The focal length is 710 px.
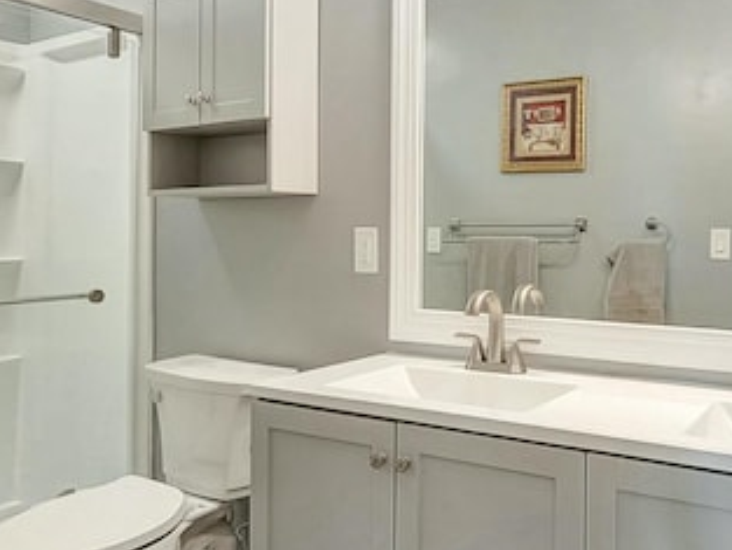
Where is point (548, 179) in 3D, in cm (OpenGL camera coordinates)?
(48, 25, -179)

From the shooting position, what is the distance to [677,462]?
108cm

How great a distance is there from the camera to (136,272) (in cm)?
279

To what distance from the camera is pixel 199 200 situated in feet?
8.38

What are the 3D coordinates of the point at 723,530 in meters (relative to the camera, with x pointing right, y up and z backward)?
(0.56, -0.40, -1.04)

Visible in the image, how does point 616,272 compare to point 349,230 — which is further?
point 349,230

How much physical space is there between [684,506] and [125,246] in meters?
2.24

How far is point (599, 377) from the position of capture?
1651 mm

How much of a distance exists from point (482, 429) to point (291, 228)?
119cm

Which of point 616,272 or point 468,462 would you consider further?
point 616,272

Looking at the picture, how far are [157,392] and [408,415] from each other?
1208 mm

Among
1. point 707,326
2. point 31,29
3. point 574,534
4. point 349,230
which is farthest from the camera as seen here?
point 31,29

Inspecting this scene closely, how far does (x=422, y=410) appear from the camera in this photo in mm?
1385

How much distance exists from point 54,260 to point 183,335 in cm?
53

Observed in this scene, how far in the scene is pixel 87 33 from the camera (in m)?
2.64

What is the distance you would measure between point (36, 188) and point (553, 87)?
1874 mm

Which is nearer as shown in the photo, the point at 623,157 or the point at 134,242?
the point at 623,157

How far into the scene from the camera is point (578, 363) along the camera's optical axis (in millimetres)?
1720

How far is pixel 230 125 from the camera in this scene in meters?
2.26

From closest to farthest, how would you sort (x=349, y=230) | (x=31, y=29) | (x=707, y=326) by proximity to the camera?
(x=707, y=326), (x=349, y=230), (x=31, y=29)

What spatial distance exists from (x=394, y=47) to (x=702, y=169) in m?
0.95

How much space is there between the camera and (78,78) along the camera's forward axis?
271 centimetres

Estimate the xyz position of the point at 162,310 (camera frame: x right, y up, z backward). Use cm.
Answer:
(-71, -12, -275)
